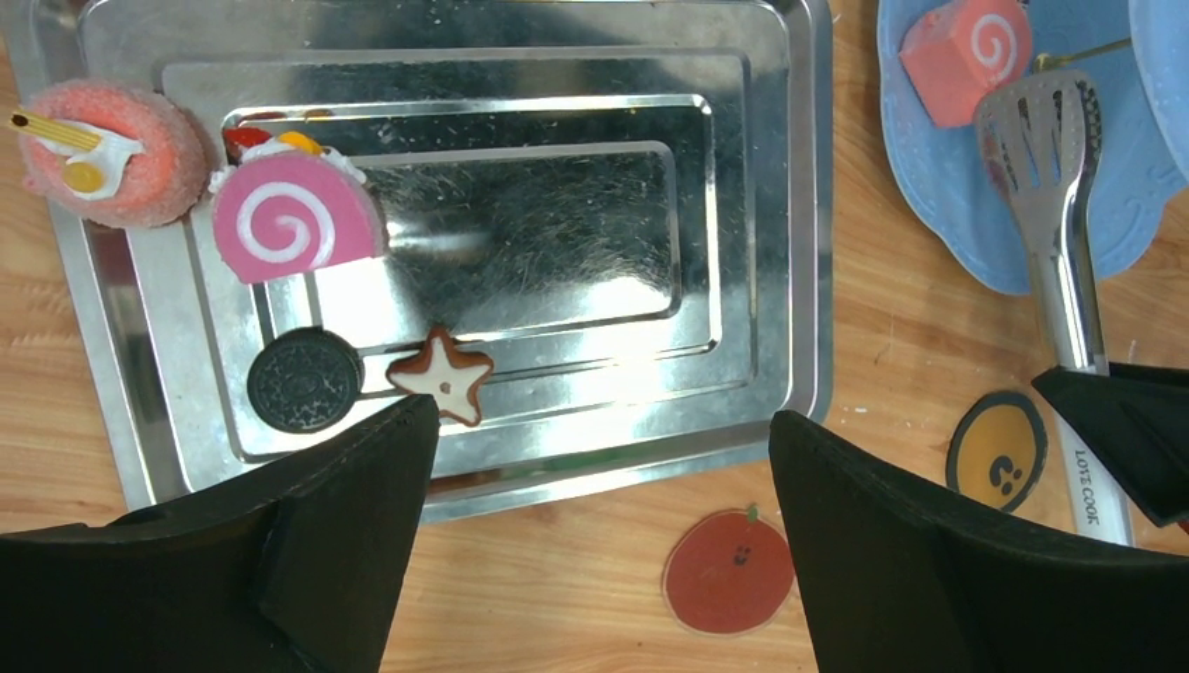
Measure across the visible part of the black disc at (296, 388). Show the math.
Real size ≈ 4.8 cm
Opposite edges: (264, 421), (343, 342)
Apparent size = √((343 − 264)² + (421 − 342)²) = 112 px
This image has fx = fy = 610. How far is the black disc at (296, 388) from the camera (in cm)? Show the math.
Distance = focal length × real size / apparent size = 610 × 4.8 / 112 = 26.1 cm
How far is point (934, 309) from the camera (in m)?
0.365
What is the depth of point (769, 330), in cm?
33.7
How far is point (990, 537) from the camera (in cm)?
7.2
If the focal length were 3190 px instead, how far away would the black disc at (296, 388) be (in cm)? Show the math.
Distance = focal length × real size / apparent size = 3190 × 4.8 / 112 = 136.7 cm
